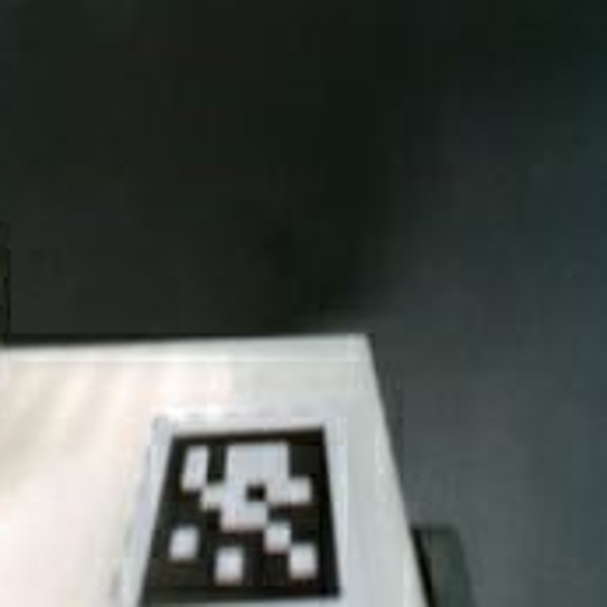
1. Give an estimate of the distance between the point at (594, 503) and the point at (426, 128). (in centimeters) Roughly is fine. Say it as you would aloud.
six centimetres
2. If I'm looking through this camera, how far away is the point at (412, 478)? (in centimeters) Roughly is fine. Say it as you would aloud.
eleven centimetres
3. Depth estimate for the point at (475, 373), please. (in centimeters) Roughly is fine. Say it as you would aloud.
eleven centimetres
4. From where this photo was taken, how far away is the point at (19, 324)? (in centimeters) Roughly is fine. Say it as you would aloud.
ten centimetres
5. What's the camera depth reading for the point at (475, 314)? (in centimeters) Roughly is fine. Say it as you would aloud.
eleven centimetres
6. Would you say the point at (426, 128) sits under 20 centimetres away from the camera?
yes
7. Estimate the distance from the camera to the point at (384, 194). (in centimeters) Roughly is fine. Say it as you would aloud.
ten centimetres
